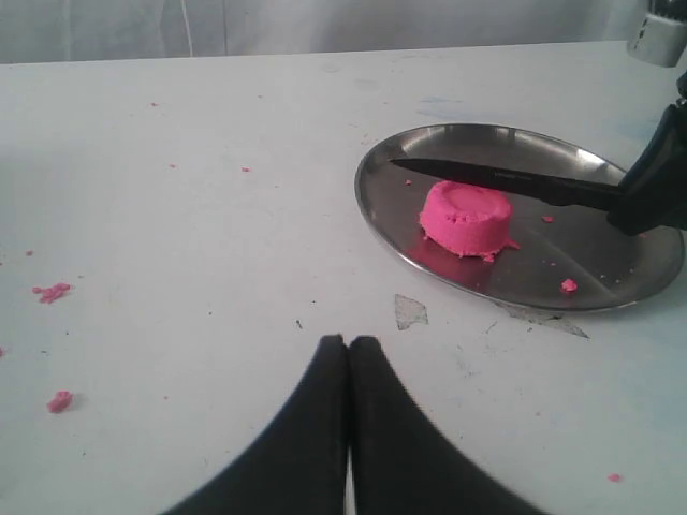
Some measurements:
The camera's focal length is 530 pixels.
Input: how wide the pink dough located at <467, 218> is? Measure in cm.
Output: 6.6 cm.
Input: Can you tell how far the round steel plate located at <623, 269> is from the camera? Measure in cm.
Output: 38.5 cm.
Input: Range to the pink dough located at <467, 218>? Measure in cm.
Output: 37.8 cm.
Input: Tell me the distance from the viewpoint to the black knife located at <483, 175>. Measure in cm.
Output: 37.8 cm.
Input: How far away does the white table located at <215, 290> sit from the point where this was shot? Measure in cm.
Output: 34.9 cm.
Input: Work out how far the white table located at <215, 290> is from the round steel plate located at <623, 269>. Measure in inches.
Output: 11.4 in.
